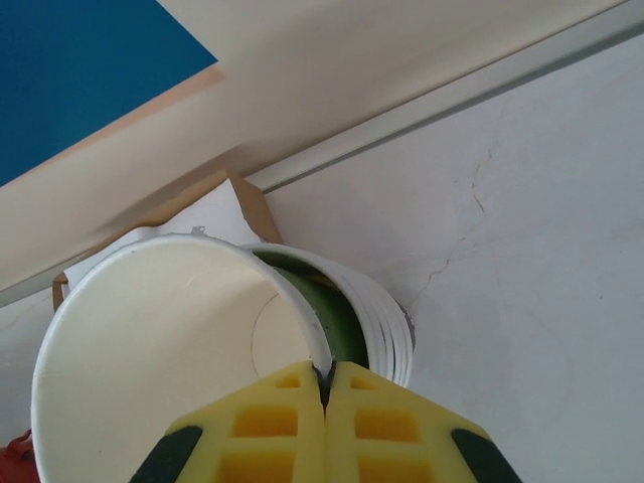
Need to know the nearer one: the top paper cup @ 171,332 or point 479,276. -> The top paper cup @ 171,332.
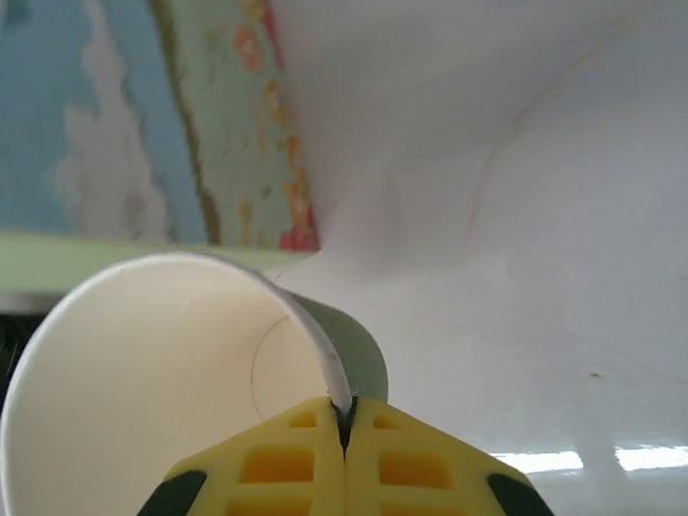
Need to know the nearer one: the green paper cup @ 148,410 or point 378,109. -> The green paper cup @ 148,410.
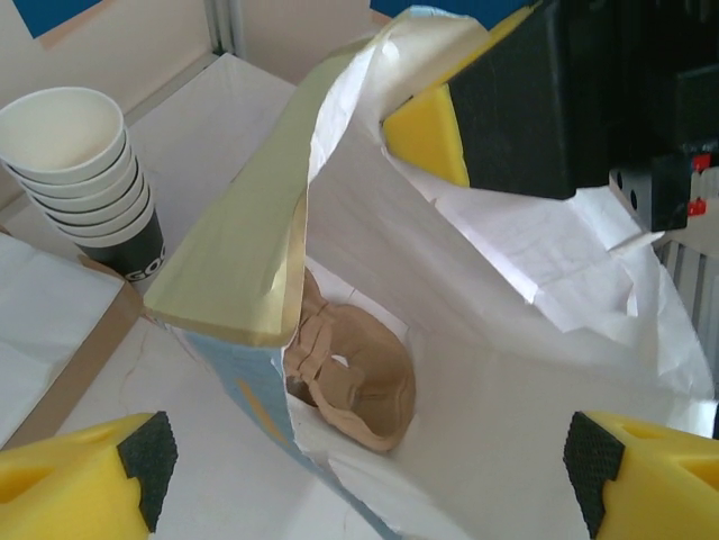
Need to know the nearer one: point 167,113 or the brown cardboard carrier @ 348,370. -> The brown cardboard carrier @ 348,370.
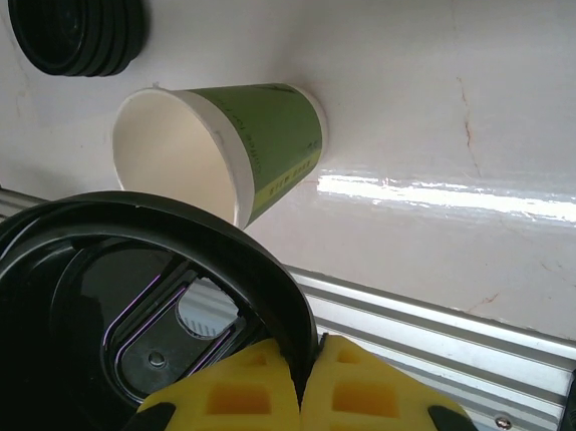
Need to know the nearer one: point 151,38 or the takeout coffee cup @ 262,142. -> The takeout coffee cup @ 262,142.
